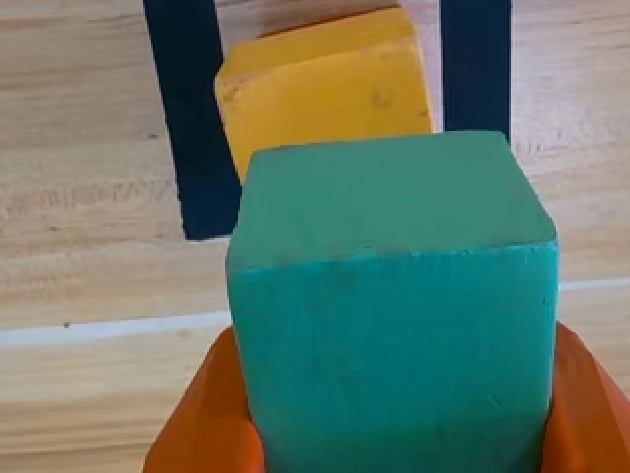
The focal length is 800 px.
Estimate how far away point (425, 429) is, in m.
0.11
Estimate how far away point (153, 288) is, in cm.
25.9
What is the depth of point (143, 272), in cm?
25.7
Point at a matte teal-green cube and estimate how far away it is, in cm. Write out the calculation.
Position in the image: (395, 321)
Opposite edges: (236, 330), (555, 305)
Size in the image = √((555 - 236)² + (330 - 305)²) = 320 px
Physical size ≈ 4.0 cm
Depth = focal length × physical size / size in the image = 800 × 4.0 / 320 = 10.0 cm
